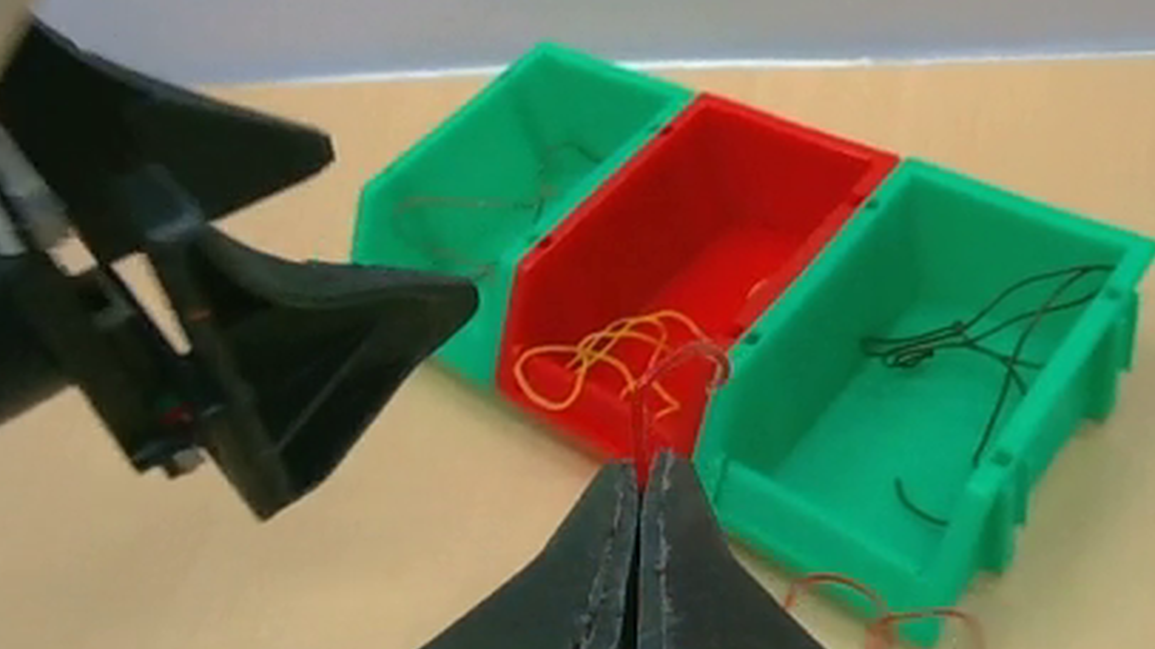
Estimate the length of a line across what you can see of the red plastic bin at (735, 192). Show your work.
Actual size: about 18.4 cm
Opposite edges: (526, 409), (795, 127)
Apparent size = sqrt((795 - 526)^2 + (409 - 127)^2) = 390 px
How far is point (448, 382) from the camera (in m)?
0.585
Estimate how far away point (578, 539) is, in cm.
11.3
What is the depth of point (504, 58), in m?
0.778
